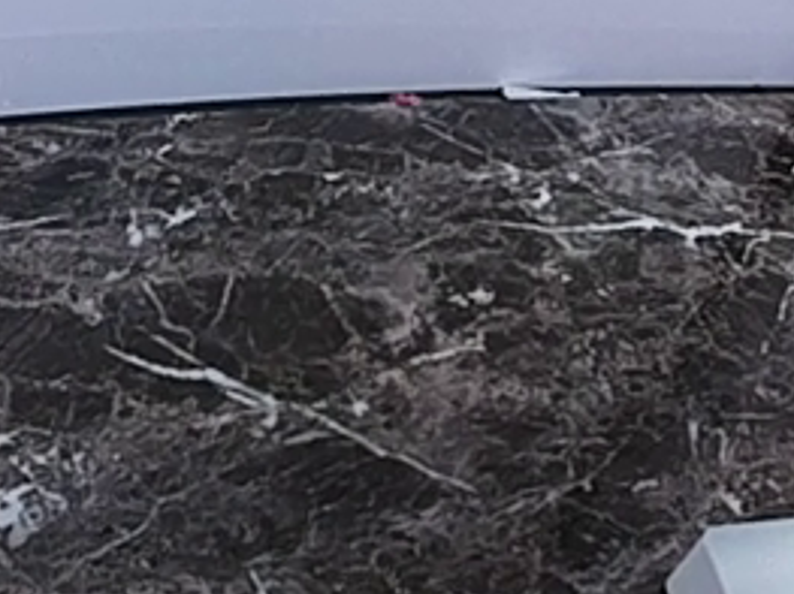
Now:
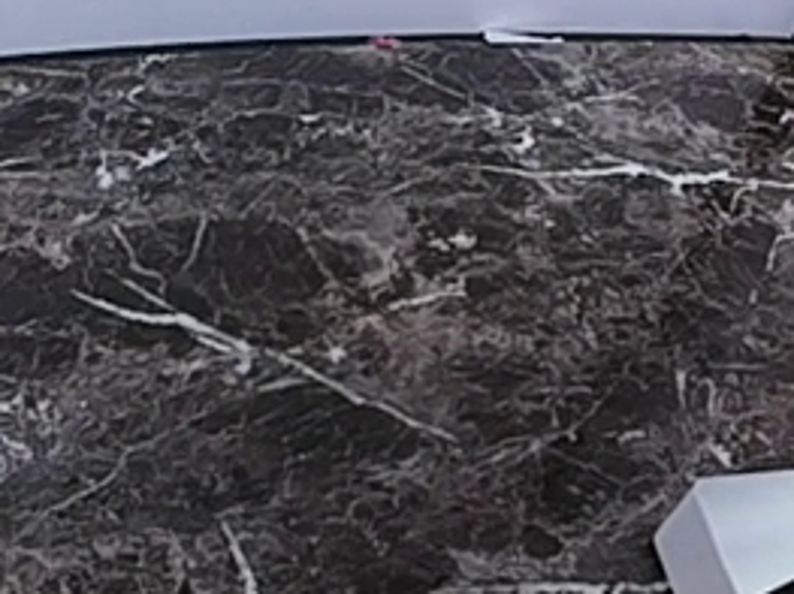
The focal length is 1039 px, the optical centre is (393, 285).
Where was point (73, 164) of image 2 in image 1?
[104, 222]
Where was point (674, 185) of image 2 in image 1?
[688, 238]
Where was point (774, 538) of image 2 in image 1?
[782, 586]
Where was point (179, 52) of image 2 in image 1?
[206, 111]
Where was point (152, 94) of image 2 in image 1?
[180, 153]
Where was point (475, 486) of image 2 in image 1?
[493, 535]
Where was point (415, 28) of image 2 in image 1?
[434, 85]
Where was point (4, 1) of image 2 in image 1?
[35, 61]
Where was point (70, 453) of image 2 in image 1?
[104, 504]
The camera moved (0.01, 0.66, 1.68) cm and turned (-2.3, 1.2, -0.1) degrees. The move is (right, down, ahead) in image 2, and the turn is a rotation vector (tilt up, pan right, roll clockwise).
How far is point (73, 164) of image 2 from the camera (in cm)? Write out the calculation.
In image 1: (104, 222)
Lens distortion: too large to triangulate
Depth ~ 47.8 cm
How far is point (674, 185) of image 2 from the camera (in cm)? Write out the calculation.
In image 1: (688, 238)
Lens distortion: too large to triangulate
Depth ~ 61.1 cm
